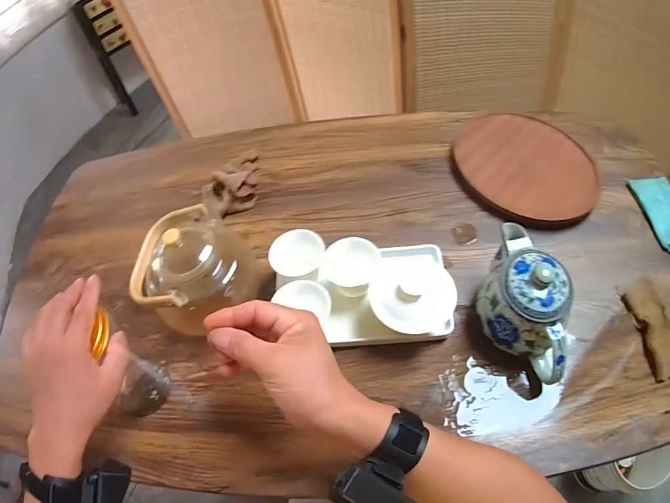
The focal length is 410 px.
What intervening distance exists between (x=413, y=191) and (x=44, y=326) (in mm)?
507

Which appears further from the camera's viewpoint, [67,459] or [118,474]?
[118,474]

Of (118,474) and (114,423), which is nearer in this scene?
(118,474)

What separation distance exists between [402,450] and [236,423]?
8.64 inches

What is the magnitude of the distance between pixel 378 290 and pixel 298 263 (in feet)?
0.334

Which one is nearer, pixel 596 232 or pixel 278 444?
pixel 278 444

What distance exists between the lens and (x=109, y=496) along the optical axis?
27.6 cm

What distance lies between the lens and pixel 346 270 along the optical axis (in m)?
0.459

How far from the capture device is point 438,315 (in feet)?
1.378

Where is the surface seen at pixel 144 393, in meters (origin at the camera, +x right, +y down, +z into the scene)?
(-0.230, 0.171, 0.435)

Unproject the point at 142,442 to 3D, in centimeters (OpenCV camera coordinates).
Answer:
(-22.7, 22.8, 41.0)

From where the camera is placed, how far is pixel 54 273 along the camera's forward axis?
568mm

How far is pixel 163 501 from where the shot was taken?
95.4 cm

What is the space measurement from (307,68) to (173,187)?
32.86 inches

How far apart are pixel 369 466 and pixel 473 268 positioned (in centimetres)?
29.9

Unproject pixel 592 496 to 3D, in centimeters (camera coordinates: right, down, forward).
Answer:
(75.3, 65.1, 81.6)

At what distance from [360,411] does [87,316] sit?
0.842ft

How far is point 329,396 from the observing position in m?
0.291

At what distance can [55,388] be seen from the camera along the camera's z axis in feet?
0.894

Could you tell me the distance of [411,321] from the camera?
16.36 inches

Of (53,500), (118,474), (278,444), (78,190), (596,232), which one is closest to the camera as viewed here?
(53,500)

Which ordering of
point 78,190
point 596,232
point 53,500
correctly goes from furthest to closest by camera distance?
point 78,190 > point 596,232 > point 53,500

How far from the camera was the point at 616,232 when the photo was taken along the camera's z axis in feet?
1.674
